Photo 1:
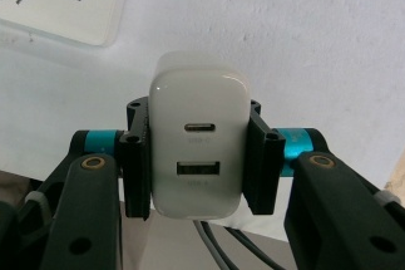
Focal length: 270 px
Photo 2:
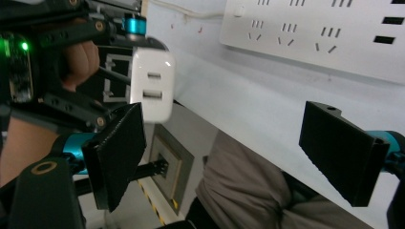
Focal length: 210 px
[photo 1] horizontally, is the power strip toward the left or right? left
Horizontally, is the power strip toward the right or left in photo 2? right
